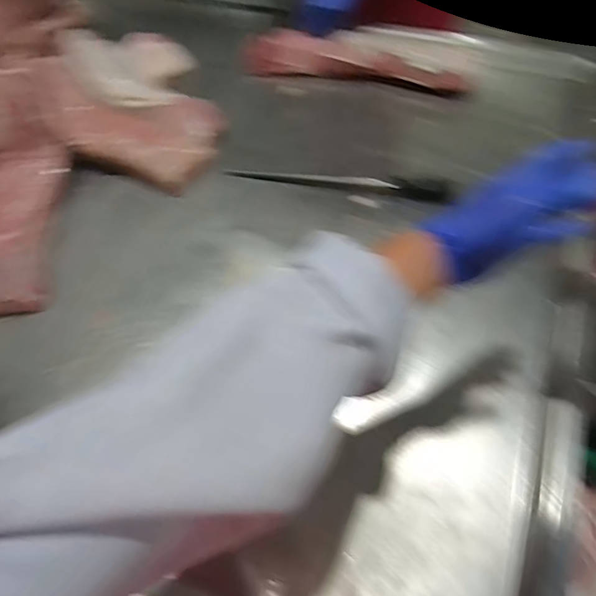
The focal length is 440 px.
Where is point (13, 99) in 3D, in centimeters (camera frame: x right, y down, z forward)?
(-48.7, -34.0, 76.1)

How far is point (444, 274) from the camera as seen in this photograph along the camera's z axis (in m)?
0.352

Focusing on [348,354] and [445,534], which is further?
[445,534]

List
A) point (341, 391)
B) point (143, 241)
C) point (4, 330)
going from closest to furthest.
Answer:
point (341, 391) < point (4, 330) < point (143, 241)

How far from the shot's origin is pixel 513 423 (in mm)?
593

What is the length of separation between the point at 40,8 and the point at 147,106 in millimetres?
270

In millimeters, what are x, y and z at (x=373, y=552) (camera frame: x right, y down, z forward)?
(93, 313, 548)

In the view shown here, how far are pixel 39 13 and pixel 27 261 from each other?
0.499m

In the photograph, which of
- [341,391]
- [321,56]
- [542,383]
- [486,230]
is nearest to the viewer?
[341,391]

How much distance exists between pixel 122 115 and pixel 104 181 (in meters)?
0.139

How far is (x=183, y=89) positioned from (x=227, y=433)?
2.972ft

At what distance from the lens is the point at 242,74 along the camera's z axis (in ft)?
3.168

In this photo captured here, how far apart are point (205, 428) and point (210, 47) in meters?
0.982

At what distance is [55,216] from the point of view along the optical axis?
803mm

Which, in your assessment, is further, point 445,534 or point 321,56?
point 321,56

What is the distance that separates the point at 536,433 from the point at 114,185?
2.624ft

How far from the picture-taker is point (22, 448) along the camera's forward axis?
0.718 feet

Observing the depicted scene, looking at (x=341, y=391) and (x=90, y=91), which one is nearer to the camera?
(x=341, y=391)

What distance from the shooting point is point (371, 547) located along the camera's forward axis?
55.0 cm

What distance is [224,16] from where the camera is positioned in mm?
984

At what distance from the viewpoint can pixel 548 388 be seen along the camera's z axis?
601 millimetres

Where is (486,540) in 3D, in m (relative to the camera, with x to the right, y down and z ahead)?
(0.227, 0.292, 0.534)

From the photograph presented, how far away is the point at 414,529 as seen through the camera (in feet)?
1.813
